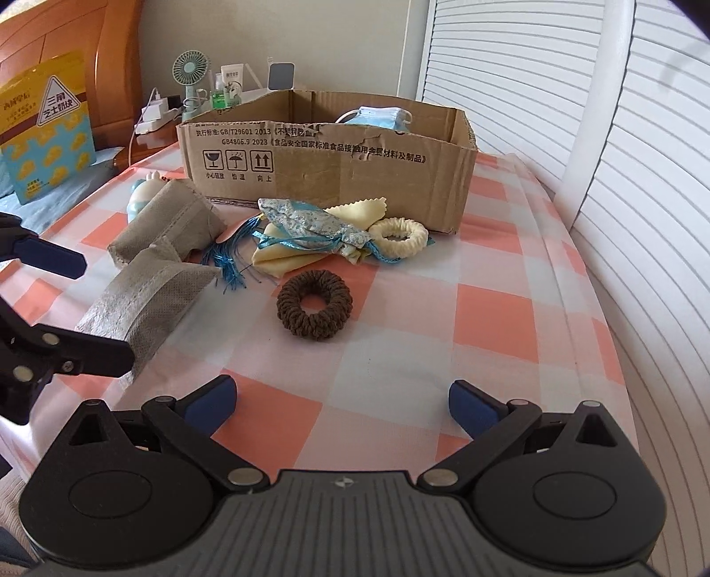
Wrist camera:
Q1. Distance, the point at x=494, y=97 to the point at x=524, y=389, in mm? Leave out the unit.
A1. 622

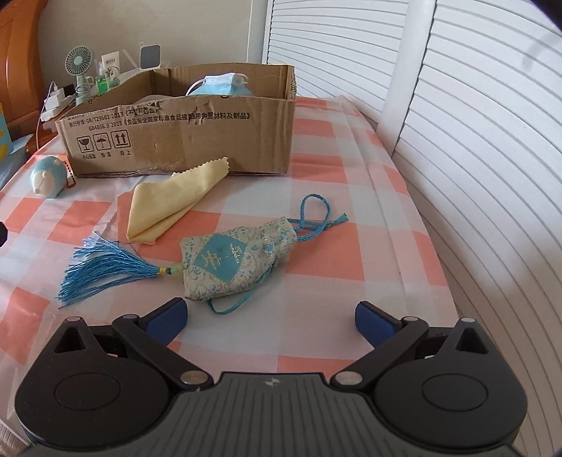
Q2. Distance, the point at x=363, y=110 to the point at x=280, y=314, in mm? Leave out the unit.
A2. 461

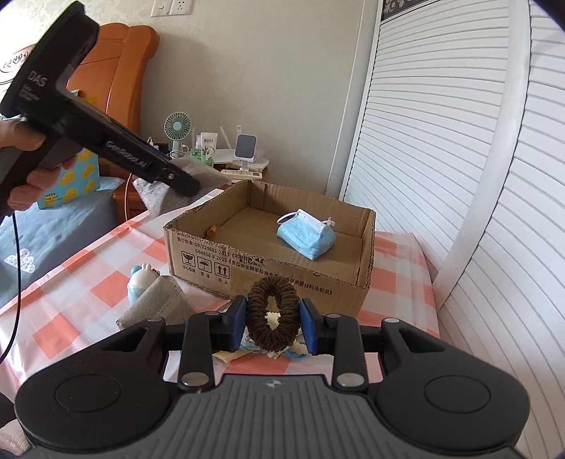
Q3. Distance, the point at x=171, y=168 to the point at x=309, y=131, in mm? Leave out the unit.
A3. 956

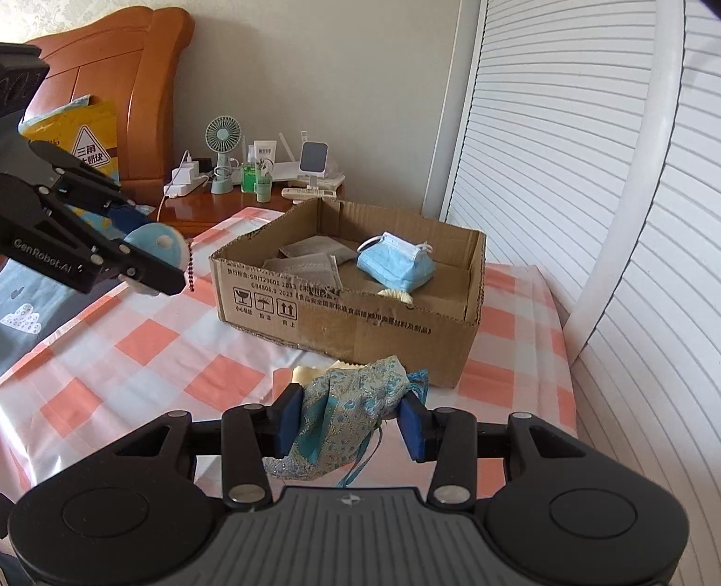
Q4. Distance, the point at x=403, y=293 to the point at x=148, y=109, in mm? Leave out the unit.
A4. 858

